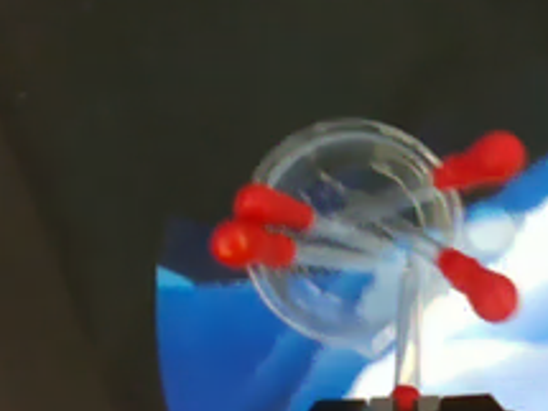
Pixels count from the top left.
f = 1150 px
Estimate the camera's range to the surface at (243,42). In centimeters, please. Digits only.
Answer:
46.6
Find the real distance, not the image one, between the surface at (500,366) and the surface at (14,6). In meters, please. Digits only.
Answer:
0.242
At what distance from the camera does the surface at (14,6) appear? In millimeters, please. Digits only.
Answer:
473
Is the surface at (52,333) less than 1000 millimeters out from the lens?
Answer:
Yes
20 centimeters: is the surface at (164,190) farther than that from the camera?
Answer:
Yes
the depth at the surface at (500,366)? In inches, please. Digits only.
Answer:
18.0
